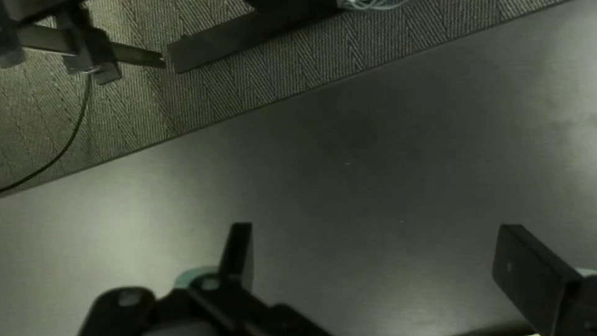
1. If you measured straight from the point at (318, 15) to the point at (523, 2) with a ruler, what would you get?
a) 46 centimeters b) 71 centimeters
a)
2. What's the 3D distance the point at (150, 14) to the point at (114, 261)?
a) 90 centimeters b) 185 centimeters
a)
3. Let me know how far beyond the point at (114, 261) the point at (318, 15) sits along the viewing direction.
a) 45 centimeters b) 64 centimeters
b)
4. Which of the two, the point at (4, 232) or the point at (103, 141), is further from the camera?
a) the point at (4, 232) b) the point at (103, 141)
b)
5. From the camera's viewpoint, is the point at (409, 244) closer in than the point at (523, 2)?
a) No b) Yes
b)
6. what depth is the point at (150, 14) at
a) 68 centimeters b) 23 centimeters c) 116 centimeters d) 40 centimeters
c)
